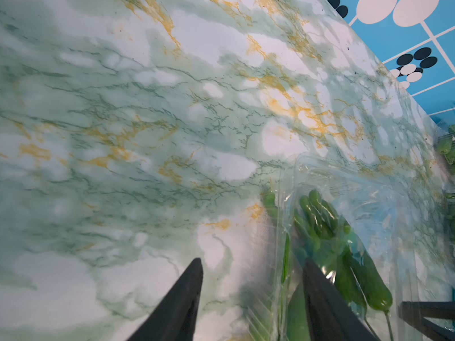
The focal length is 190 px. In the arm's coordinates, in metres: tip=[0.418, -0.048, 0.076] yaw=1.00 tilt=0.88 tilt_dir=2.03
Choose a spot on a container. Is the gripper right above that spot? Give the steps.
Container: at (369, 206)
Spot straight below the gripper: (205, 248)
Gap right in the image ≈ 0.231 m
Gap up in the image ≈ 0.032 m
Image right, in the arm's axes = (cos(yaw), sin(yaw)) = (cos(1.00), sin(1.00)) = (0.540, 0.841)
Image up, in the arm's axes = (-sin(yaw), cos(yaw)) = (-0.841, 0.540)
Move = gap right × image right + gap up × image up = 0.231 × (0.540, 0.841) + 0.032 × (-0.841, 0.540) = (0.098, 0.212) m
Target = tip + move = (0.418, -0.048) + (0.098, 0.212) = (0.516, 0.164) m
Distance to move = √(0.098² + 0.212²) = 0.234 m
Lined up (within 0.02 m)? 0.234 ≥ 0.02, so no
